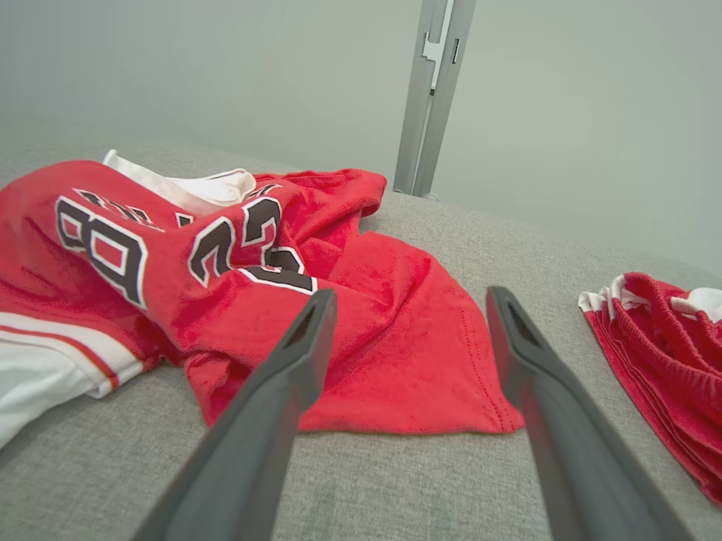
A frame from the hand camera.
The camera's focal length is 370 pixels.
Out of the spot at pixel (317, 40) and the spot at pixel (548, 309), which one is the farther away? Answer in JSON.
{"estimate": "spot at pixel (317, 40)"}

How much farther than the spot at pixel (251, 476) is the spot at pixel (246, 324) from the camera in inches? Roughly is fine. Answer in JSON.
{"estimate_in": 4}

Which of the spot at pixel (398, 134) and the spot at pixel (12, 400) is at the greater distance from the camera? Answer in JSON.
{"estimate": "spot at pixel (398, 134)"}

